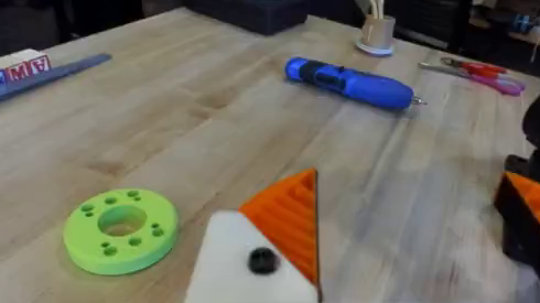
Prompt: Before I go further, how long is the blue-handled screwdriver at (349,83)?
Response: Around 0.214 m

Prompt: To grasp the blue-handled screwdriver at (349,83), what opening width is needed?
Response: Around 0.045 m

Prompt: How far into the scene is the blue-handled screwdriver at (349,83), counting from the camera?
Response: Around 0.612 m

